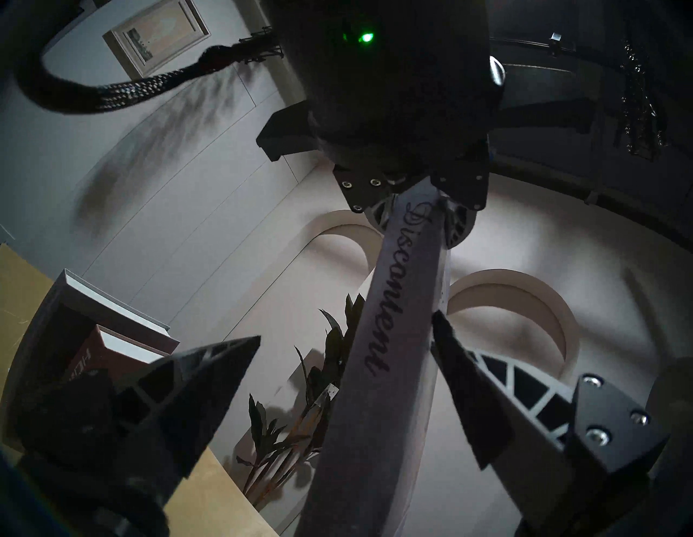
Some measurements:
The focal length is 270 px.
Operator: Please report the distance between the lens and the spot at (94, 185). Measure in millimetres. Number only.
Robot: 1335
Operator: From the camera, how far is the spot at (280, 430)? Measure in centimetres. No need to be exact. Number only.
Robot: 130
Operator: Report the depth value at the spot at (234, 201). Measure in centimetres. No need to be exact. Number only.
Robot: 212
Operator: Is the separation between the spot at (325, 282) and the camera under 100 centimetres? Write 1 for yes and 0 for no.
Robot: 0
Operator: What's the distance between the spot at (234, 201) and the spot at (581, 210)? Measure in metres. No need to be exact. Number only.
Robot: 2.61
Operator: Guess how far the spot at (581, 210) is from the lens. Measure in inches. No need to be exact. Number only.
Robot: 62
